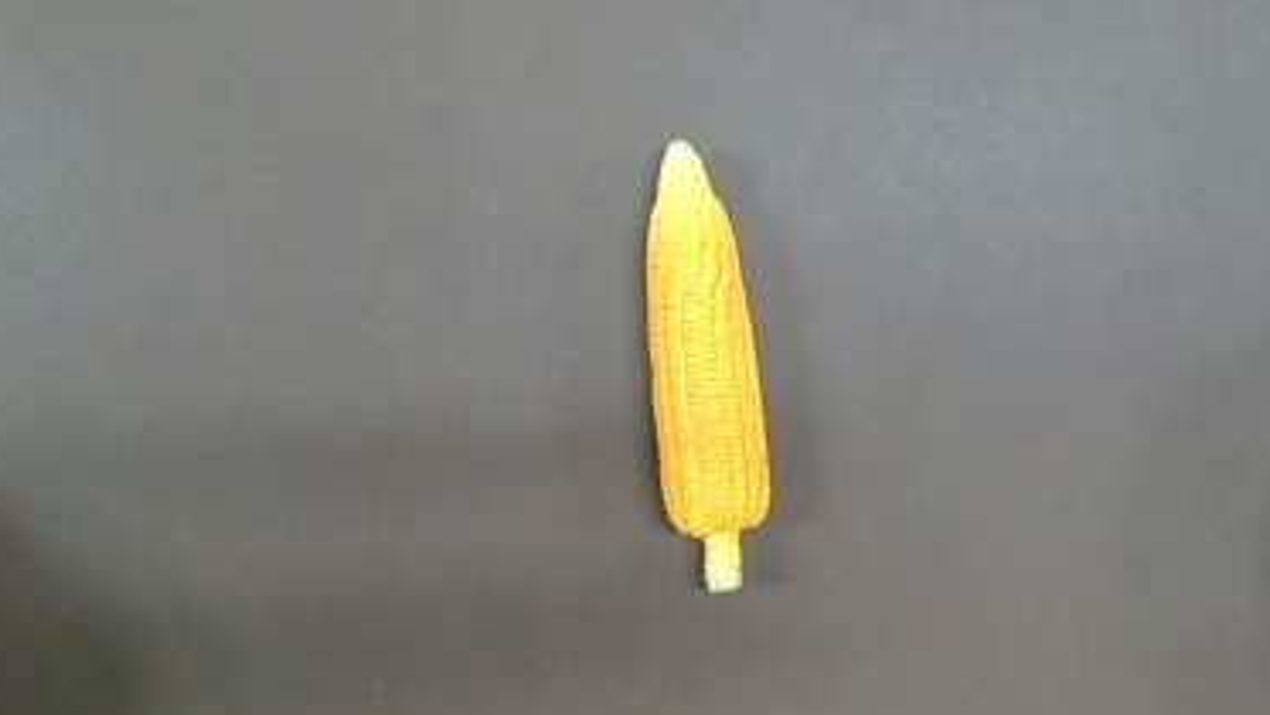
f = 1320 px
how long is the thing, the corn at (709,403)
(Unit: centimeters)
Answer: 21.0 cm
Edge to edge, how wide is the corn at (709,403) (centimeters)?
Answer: 4.6 cm
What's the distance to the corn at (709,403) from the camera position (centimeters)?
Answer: 59.2 cm
